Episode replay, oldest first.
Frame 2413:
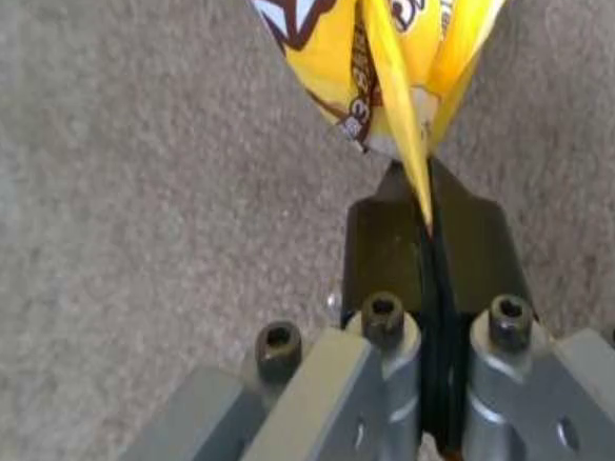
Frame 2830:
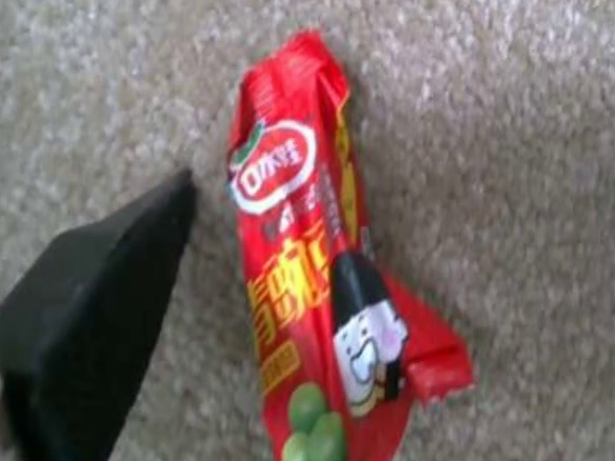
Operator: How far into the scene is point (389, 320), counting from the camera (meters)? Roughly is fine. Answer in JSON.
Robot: {"estimate_m": 0.11}
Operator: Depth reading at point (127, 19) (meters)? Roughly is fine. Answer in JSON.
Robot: {"estimate_m": 0.13}
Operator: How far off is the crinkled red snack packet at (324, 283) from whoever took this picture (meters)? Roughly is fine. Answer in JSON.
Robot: {"estimate_m": 0.11}
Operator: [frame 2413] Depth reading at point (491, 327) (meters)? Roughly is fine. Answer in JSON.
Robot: {"estimate_m": 0.09}
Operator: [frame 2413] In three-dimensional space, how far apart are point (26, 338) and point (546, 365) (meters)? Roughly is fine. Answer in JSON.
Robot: {"estimate_m": 0.15}
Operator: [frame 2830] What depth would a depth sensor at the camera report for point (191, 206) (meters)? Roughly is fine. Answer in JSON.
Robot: {"estimate_m": 0.13}
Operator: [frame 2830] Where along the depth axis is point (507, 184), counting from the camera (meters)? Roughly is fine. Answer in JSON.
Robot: {"estimate_m": 0.13}
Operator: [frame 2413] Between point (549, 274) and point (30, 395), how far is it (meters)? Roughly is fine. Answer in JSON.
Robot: {"estimate_m": 0.16}
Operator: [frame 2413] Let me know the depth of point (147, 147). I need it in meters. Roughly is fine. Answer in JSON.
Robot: {"estimate_m": 0.16}
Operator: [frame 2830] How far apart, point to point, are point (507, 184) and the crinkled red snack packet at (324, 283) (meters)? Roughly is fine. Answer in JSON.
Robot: {"estimate_m": 0.05}
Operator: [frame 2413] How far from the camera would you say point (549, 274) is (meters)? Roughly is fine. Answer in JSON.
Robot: {"estimate_m": 0.15}
